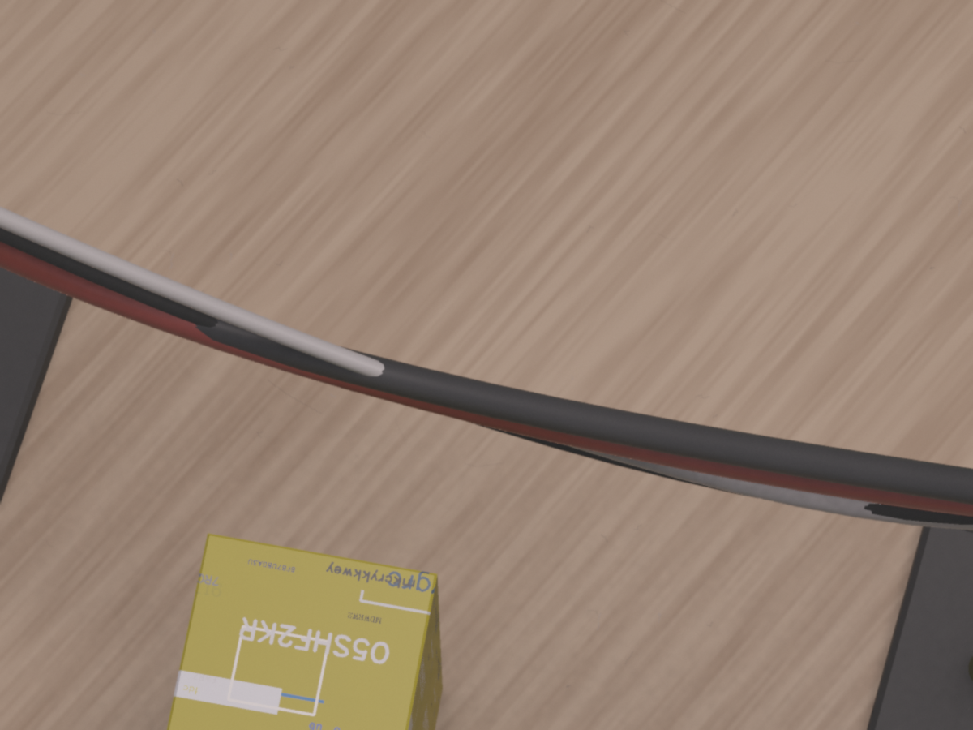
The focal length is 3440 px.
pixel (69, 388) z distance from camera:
1.2m.
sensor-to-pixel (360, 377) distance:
1.1m.
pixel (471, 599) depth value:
1.2m.
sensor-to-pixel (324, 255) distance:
1.2m.
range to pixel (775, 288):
1.2m.
